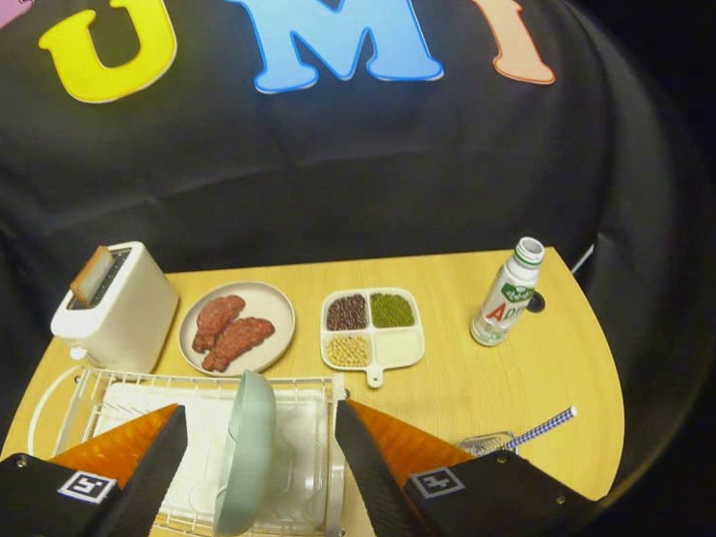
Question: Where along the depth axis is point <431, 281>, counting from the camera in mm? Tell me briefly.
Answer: Maybe 589 millimeters.

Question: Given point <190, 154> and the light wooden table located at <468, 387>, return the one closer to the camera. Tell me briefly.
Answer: The light wooden table located at <468, 387> is the nearer one.

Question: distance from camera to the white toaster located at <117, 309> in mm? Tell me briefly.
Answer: 346 millimeters from the camera.

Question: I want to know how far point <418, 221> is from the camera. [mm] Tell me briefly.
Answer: Roughly 706 millimeters.

